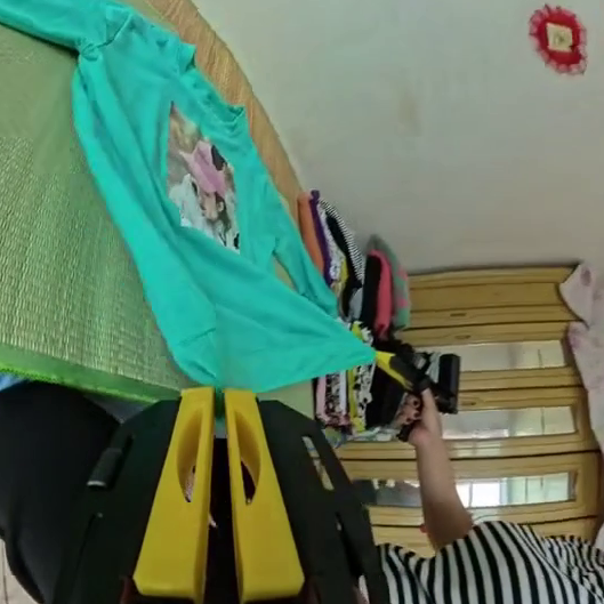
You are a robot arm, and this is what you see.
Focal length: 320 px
Looking at this photo, what's the depth of the spot at pixel (491, 371), in metres?
2.15
quick check: the spot at pixel (244, 224) or the spot at pixel (467, 262) closer to cam?
spot at pixel (244, 224)
What is the distance between the camera and the spot at pixel (324, 167), in metres?
1.67
Say which is more distant from the camera: the spot at pixel (416, 276) or the spot at pixel (299, 128).
spot at pixel (416, 276)
need distance the spot at pixel (491, 371) to the spot at pixel (416, 276)
(Unit: metres)
0.89
Can you tell how far the spot at pixel (114, 236) is from the camera, in metres?
0.36
